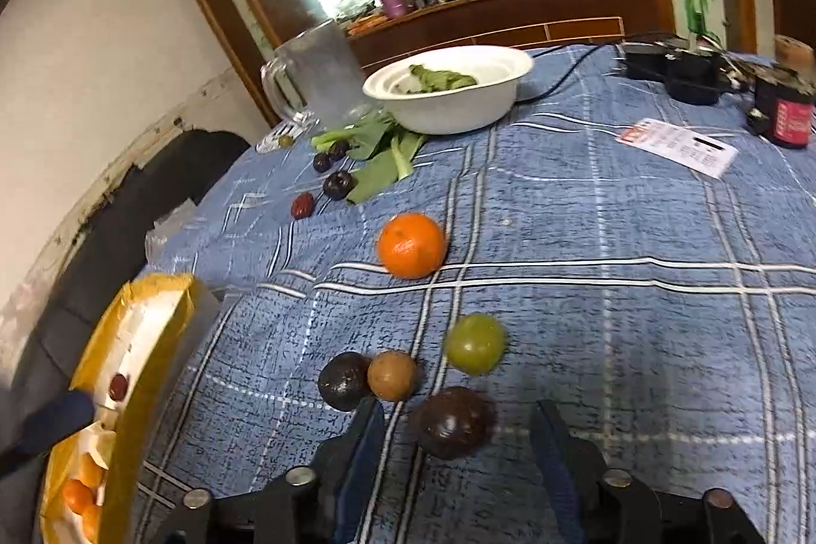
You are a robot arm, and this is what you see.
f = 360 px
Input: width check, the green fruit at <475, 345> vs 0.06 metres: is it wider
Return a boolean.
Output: False
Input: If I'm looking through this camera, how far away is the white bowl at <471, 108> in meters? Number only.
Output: 0.253
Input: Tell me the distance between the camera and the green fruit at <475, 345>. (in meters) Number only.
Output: 0.142
